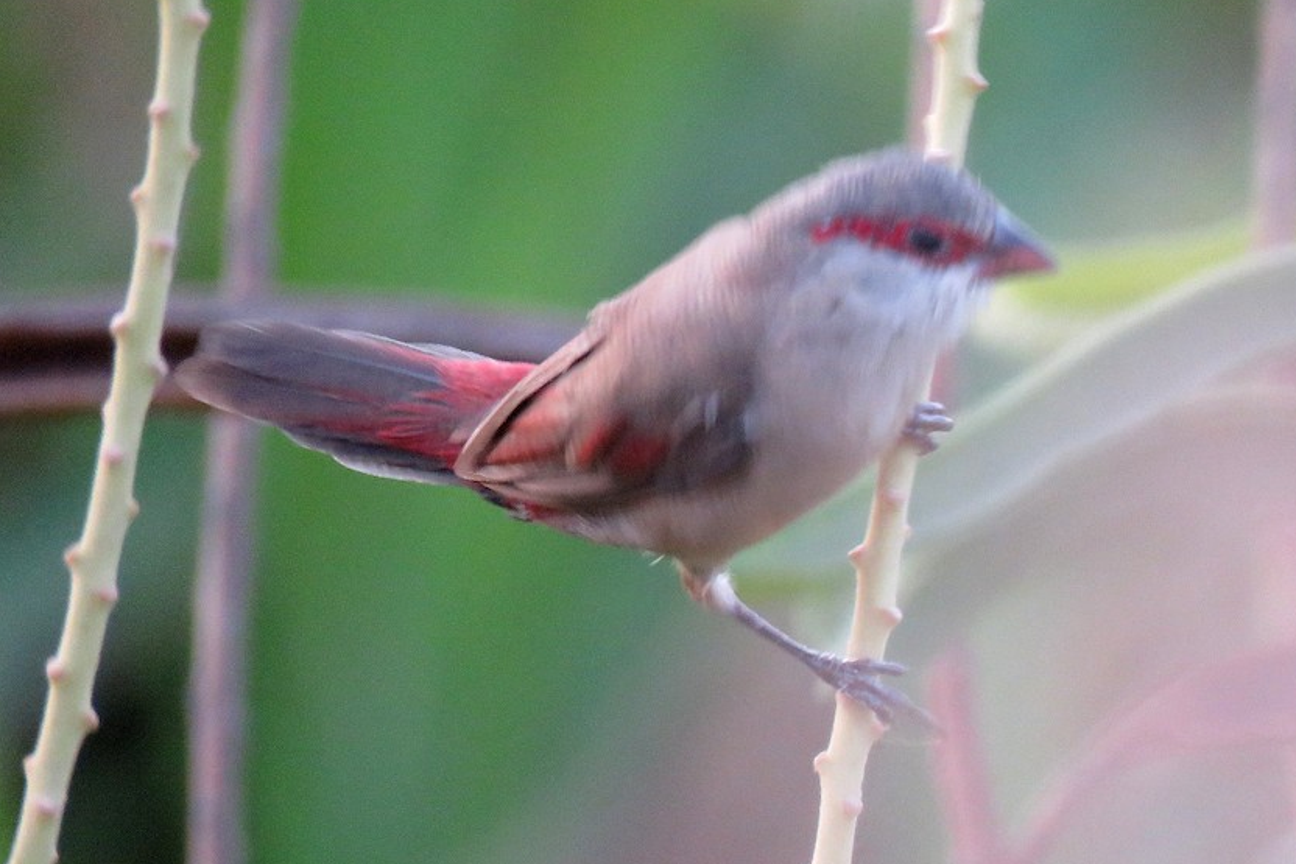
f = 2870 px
[request] Estimate how far from the lens the bird at [678, 380] is.
a: 13 in b: 6 in
[reply] a
[request] Need to know how long the bird at [678, 380] is before moving on. Round it.
[reply] 4 in
[request] Is the breadth of the bird at [678, 380] smaller than 2 in?
a: No b: Yes
[reply] b
